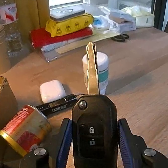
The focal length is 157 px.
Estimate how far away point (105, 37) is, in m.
0.47
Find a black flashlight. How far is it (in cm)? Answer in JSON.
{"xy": [58, 106], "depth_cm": 25.7}
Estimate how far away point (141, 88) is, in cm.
30.2
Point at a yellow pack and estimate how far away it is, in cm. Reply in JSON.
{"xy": [68, 24], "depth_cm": 41.7}
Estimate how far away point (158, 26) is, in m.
1.04
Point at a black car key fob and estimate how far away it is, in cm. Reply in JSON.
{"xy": [95, 136], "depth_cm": 10.4}
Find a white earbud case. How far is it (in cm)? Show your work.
Location: (52, 90)
Endpoints: (40, 94), (63, 87)
Apparent size = √((63 − 40)² + (94 − 87)²) = 24 px
Real size ≈ 4.5 cm
Distance from the camera = focal length × real size ÷ apparent size = 157 × 4.5 ÷ 24 = 29.4 cm
